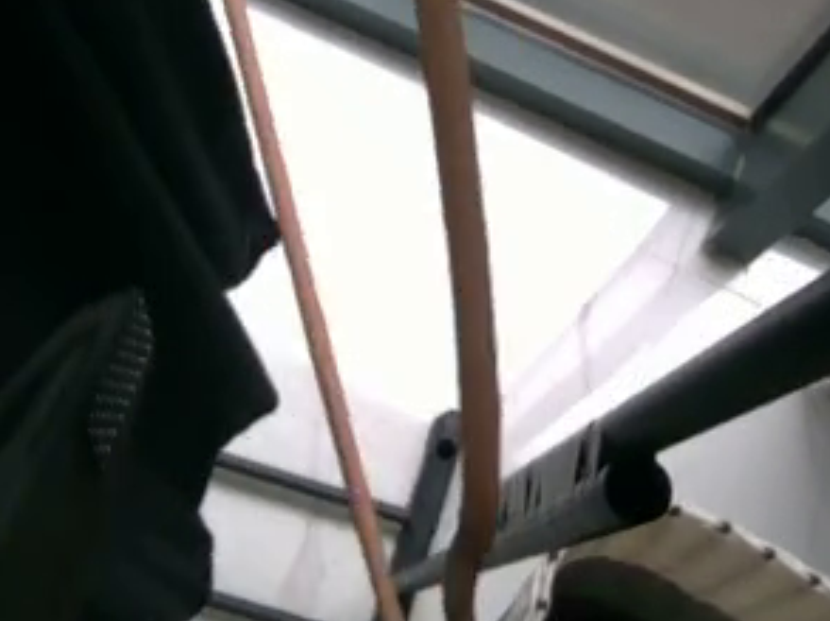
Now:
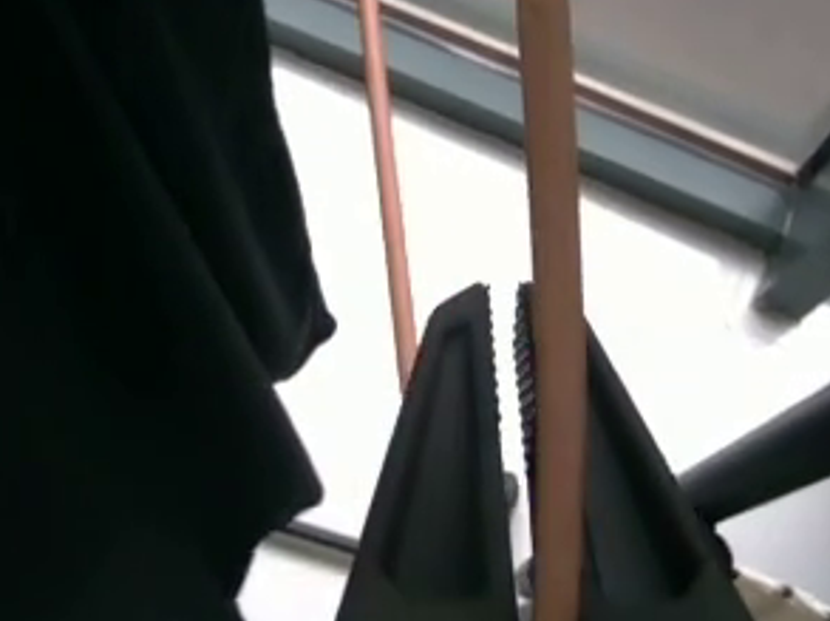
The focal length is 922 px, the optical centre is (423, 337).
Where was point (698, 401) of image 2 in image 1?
[642, 340]
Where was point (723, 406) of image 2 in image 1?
[666, 346]
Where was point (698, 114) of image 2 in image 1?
[654, 56]
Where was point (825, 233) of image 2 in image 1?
[774, 178]
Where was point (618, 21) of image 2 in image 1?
out of view
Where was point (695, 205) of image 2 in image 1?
[648, 148]
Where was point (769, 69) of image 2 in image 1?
[725, 12]
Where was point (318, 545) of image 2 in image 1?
[269, 481]
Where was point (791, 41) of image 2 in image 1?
out of view
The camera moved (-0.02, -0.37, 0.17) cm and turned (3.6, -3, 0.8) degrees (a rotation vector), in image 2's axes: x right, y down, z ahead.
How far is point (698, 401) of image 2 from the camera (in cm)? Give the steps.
Match in image 1: (642, 340)
Lens distortion: small
Corrected for the turn = (642, 340) rotated by (-3.6, 3, -0.8) degrees = (695, 395)
Parallax in y = 395 - 401 = -6 px, too small to triangulate
Depth: about 114.6 cm
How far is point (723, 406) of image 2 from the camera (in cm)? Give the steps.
Match in image 1: (666, 346)
Lens distortion: small
Corrected for the turn = (666, 346) rotated by (-3.6, 3, -0.8) degrees = (720, 401)
Parallax in y = 401 - 406 = -5 px, too small to triangulate
Depth: about 114.7 cm
